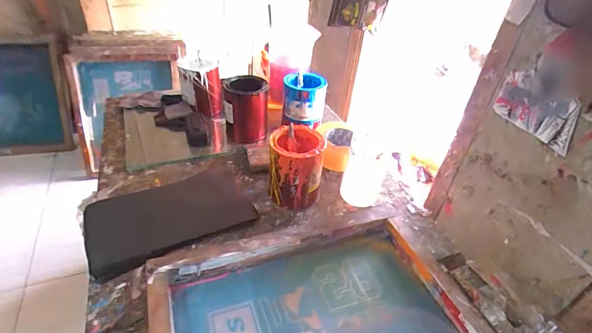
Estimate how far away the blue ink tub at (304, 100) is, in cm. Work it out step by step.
Edge pixels: (310, 72), (310, 128)
Physical span ≈ 14.9 cm
Apparent span = 128 − 72 = 56 px
Focal length ≈ 340 px
Distance from the camera = focal length × physical span / apparent span = 340 × 14.9 / 56 = 90.5 cm
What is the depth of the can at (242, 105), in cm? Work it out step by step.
Edge pixels: (246, 74), (246, 143)
Physical span ≈ 17.6 cm
Apparent span = 143 − 74 = 69 px
Distance from the camera = focal length × physical span / apparent span = 340 × 17.6 / 69 = 86.7 cm
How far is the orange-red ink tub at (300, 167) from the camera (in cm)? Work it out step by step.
Edge pixels: (297, 124), (297, 210)
Physical span ≈ 17.8 cm
Apparent span = 210 − 124 = 86 px
Distance from the camera = focal length × physical span / apparent span = 340 × 17.8 / 86 = 70.4 cm
